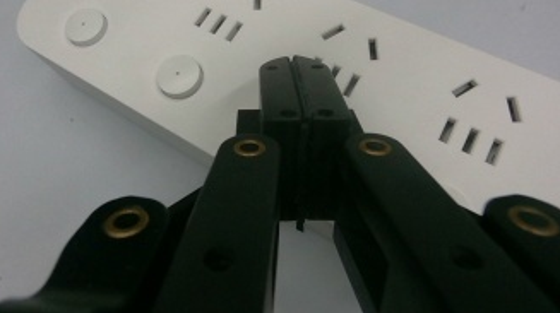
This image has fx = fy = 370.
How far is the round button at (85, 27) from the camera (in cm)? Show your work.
Actual size ≈ 1.4 cm
Opposite edges: (65, 27), (105, 27)
Apparent size = 105 - 65 = 40 px
Depth = focal length · actual size / apparent size = 370 · 1.4 / 40 = 12.9 cm
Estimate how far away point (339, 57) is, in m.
0.115
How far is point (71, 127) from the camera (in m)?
0.151
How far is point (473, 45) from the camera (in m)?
0.145
